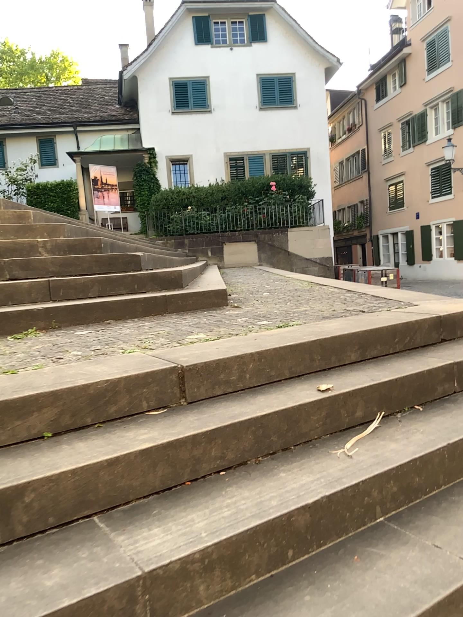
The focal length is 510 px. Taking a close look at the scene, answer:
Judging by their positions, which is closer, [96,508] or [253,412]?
[96,508]

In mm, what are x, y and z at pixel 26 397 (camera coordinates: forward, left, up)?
(1592, 631, -297)

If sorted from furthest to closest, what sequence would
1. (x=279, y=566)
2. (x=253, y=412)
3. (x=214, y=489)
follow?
(x=253, y=412) → (x=214, y=489) → (x=279, y=566)

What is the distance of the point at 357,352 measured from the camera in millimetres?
2404

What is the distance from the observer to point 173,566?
1.18m

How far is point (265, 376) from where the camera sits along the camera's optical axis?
210 cm

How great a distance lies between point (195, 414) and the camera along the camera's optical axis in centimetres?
175

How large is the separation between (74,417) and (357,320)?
147 cm

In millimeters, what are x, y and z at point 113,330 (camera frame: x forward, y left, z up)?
(2725, 620, -151)

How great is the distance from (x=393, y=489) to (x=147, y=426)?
0.80 meters

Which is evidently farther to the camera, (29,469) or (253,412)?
(253,412)

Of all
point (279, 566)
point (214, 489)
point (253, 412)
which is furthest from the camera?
point (253, 412)

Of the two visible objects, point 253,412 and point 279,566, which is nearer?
point 279,566

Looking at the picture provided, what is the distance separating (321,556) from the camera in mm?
1395

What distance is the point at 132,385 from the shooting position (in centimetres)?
180

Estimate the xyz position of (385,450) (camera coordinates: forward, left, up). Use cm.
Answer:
(171, -52, -49)

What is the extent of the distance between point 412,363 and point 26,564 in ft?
5.65

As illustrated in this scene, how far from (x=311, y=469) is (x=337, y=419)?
0.38 metres

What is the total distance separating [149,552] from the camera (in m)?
1.20

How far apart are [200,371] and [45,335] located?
111 centimetres

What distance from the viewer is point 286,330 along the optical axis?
2.38 meters

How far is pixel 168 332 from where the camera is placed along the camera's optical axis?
256cm

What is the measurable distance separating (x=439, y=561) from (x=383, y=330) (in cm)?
130
